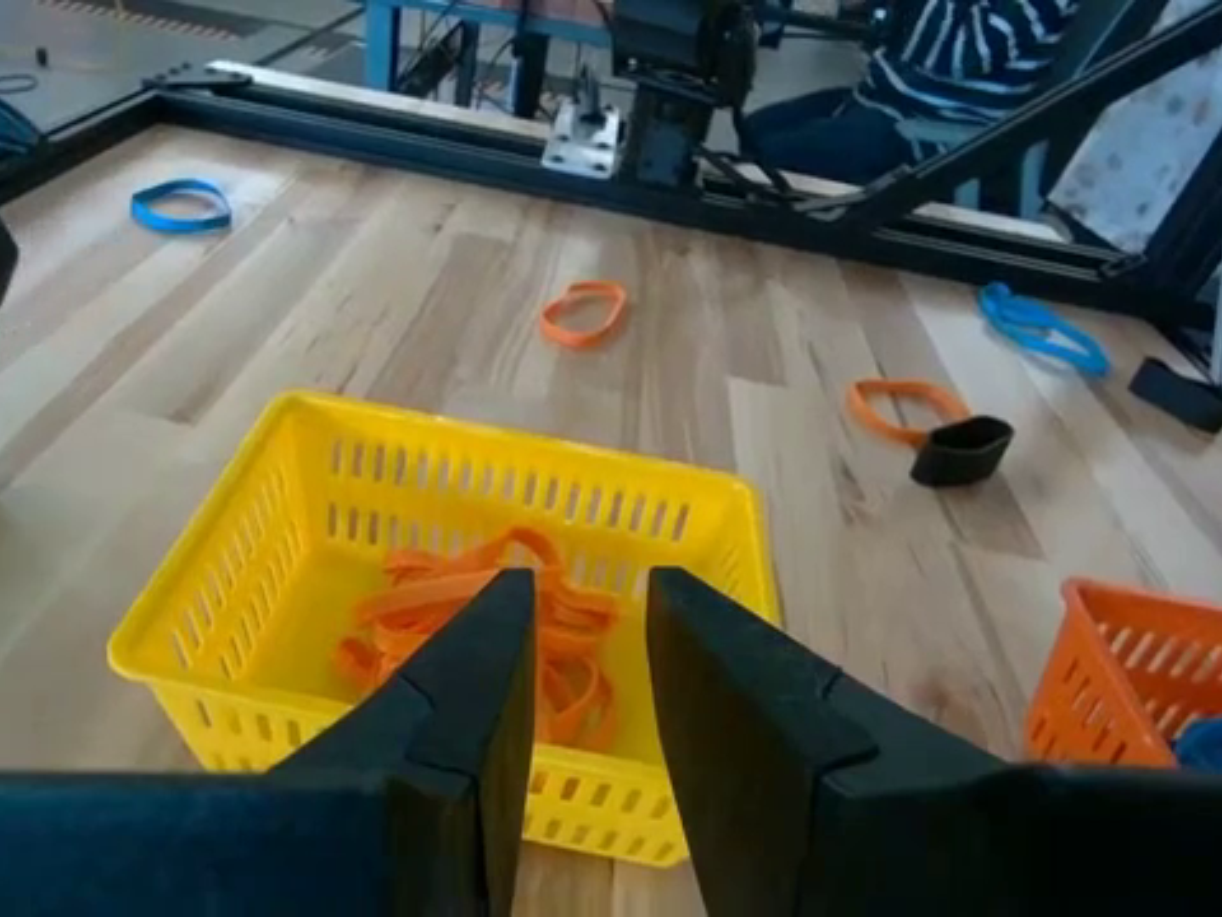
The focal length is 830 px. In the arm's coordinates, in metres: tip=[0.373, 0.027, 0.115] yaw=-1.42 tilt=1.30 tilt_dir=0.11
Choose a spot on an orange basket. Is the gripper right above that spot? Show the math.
Orange basket: at (1167, 661)
Spot straight below the gripper: below the picture
Offset right in the picture ≈ 0.198 m
Offset up in the picture ≈ 0.089 m
Picture right, in the arm's axes = (cos(yaw), sin(yaw)) = (cos(-1.42), sin(-1.42)) = (0.150, -0.989)
Picture up, in the arm's axes = (-sin(yaw), cos(yaw)) = (0.989, 0.150)
Move = offset right · picture right + offset up · picture up = 0.198 · (0.150, -0.989) + 0.089 · (0.989, 0.150) = (0.118, -0.182) m
Goal = tip + move = (0.373, 0.027) + (0.118, -0.182) = (0.491, -0.155) m
Length of the move = √(0.118² + (-0.182)²) = 0.217 m
Lined up (within 0.02 m)? 0.217 ≥ 0.02, so no
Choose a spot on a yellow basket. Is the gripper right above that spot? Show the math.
Yellow basket: at (357, 480)
Spot straight below the gripper: below the picture
Offset right in the picture ≈ -0.053 m
Offset up in the picture ≈ 0.137 m
Picture right, in the arm's axes = (cos(yaw), sin(yaw)) = (cos(-1.42), sin(-1.42)) = (0.150, -0.989)
Picture up, in the arm's axes = (-sin(yaw), cos(yaw)) = (0.989, 0.150)
Move = offset right · picture right + offset up · picture up = -0.053 · (0.150, -0.989) + 0.137 · (0.989, 0.150) = (0.128, 0.073) m
Goal = tip + move = (0.373, 0.027) + (0.128, 0.073) = (0.501, 0.100) m
Length of the move = √(0.128² + 0.073²) = 0.147 m
Lined up (within 0.02 m)? 0.147 ≥ 0.02, so no
